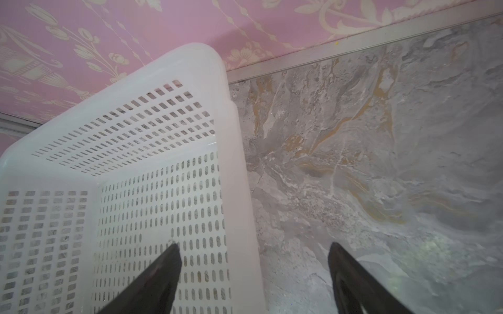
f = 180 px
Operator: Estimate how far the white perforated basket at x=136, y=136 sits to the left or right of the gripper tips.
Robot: 141 millimetres left.
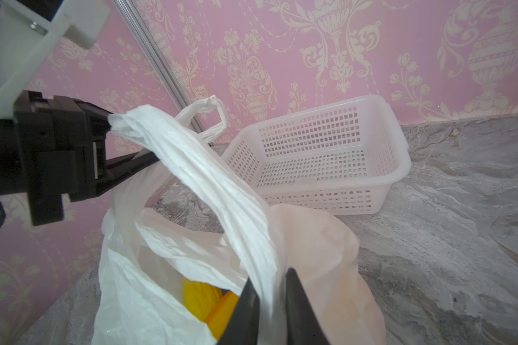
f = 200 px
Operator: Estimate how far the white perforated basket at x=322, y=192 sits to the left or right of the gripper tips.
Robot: 78 millimetres right.
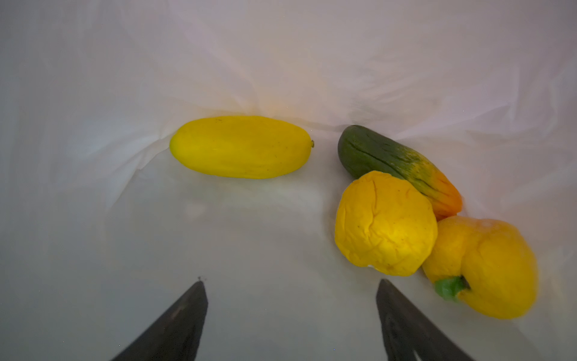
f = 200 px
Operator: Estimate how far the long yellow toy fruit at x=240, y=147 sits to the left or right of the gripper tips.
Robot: 40 millimetres left.
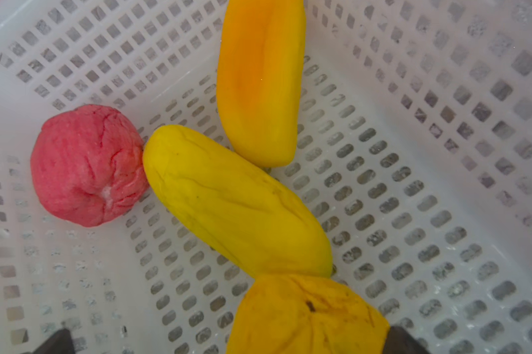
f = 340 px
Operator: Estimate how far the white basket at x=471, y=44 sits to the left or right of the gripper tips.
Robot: 100 millimetres right.
